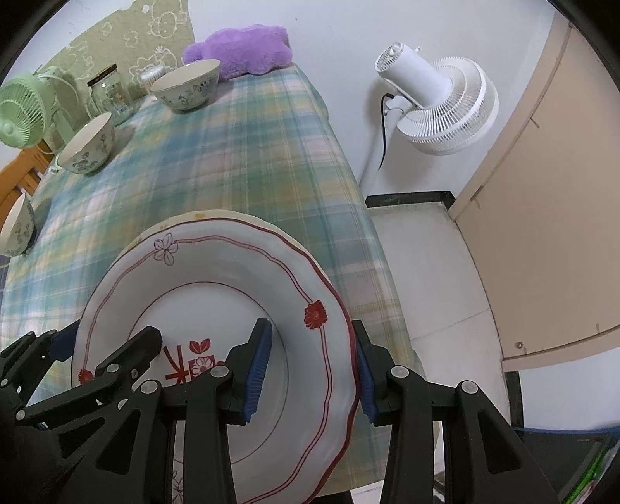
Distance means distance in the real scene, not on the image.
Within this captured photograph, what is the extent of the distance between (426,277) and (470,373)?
0.501m

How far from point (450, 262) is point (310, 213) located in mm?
1049

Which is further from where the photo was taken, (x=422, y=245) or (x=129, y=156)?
(x=422, y=245)

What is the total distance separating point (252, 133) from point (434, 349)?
99.0 centimetres

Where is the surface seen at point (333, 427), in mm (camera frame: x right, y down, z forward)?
(10, 65, 80)

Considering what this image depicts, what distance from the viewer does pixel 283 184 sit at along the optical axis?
23.6cm

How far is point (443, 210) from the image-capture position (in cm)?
113.2

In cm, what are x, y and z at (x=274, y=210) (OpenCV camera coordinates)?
(-3.3, -5.2, 22.2)

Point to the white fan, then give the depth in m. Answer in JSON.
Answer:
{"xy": [438, 101], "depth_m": 0.368}

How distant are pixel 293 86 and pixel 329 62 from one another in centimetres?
23.8

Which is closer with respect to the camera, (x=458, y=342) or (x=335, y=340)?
(x=335, y=340)

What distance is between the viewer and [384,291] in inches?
7.61

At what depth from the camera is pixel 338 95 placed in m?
0.543

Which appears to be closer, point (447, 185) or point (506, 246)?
point (506, 246)

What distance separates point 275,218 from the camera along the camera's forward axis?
21.9cm

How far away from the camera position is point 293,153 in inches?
10.06

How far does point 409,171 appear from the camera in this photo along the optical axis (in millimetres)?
902

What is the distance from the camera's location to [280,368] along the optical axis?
0.378ft
